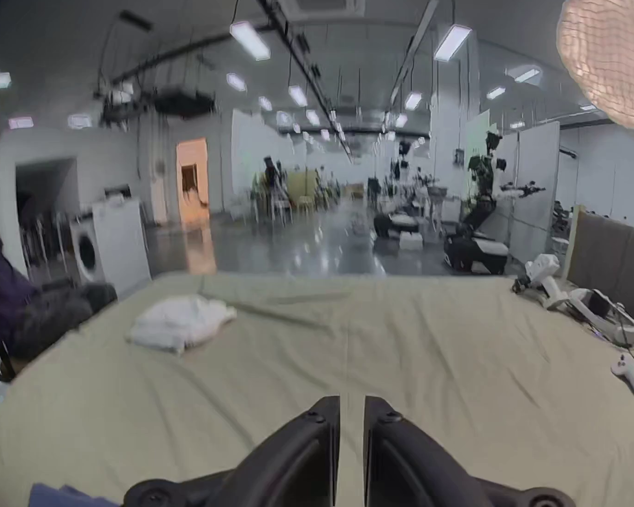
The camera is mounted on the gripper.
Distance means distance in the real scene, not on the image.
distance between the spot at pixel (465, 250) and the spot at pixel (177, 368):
2.571 metres.
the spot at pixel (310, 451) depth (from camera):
0.065 metres.
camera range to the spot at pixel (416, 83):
5.663 metres.
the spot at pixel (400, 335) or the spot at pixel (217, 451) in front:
The spot at pixel (217, 451).
